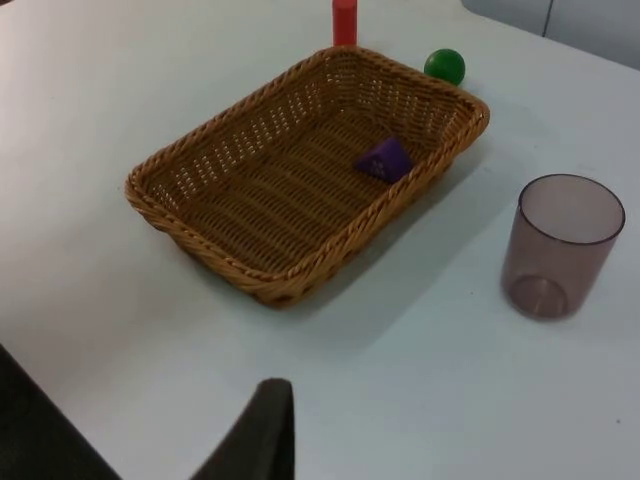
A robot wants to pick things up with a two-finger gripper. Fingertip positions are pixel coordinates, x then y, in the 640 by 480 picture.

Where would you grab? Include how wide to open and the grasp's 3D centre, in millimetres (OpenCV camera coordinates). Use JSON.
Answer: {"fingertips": [[497, 219], [627, 258]], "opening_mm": 90, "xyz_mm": [171, -14, 435]}

